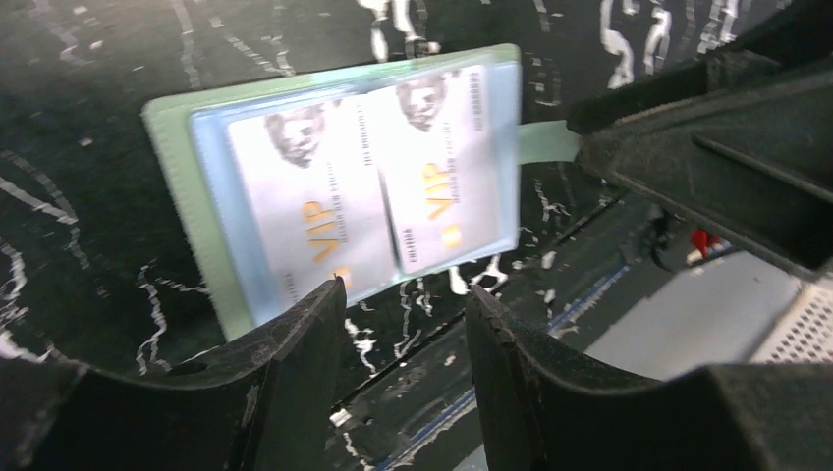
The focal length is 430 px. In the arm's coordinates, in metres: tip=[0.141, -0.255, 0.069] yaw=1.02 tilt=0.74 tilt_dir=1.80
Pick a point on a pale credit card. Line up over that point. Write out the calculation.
Pale credit card: pixel (307, 167)
Spot straight below the gripper: (343, 245)
Offset right in the picture ≈ -0.013 m
Offset up in the picture ≈ 0.036 m
Picture right, in the arm's axes = (cos(yaw), sin(yaw)) = (cos(1.02), sin(1.02)) = (0.523, 0.852)
Picture up, in the arm's axes = (-sin(yaw), cos(yaw)) = (-0.852, 0.523)
Move = offset right × picture right + offset up × picture up = -0.013 × (0.523, 0.852) + 0.036 × (-0.852, 0.523) = (-0.037, 0.008) m
New position = tip + move = (0.141, -0.255) + (-0.037, 0.008) = (0.104, -0.247) m
Distance to move = √((-0.037)² + 0.008²) = 0.038 m
Lined up before moving (within 0.02 m)? 0.038 ≥ 0.02, so no
